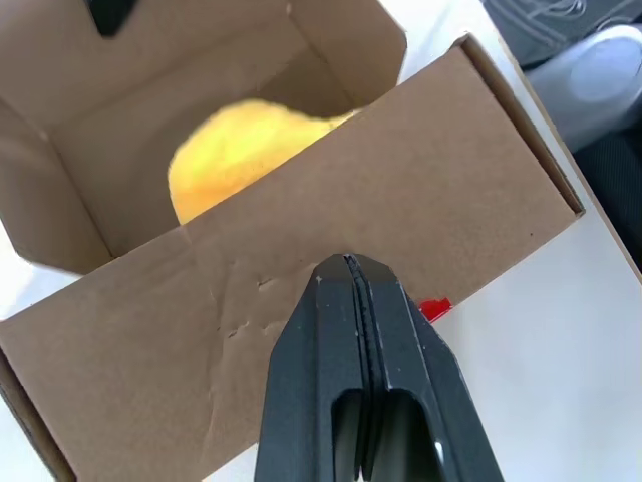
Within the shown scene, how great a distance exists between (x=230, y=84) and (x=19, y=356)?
18.5 cm

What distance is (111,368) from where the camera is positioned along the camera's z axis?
0.316 ft

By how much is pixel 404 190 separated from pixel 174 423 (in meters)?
0.084

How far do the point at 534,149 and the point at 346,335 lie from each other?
8.2 centimetres

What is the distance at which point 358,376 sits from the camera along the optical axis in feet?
0.190

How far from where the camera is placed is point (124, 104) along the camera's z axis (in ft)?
0.743

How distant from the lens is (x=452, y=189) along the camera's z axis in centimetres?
10.8

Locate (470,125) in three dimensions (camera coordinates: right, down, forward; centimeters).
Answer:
(4.2, -3.3, 11.0)

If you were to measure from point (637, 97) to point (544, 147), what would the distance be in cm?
29.3

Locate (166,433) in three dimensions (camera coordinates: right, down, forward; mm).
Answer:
(-38, 48, 98)

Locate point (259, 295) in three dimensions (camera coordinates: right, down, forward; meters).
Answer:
(-0.016, 0.014, 0.103)

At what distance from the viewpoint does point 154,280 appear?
0.333 ft

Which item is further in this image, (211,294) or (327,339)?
(211,294)

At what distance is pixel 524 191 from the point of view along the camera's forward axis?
10.8cm

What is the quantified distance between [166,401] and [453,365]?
0.072m

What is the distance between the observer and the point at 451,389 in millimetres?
59

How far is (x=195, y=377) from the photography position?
98 mm

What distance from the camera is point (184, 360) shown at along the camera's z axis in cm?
9.8

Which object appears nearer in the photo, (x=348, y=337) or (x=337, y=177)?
(x=348, y=337)

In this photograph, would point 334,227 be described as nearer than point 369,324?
No
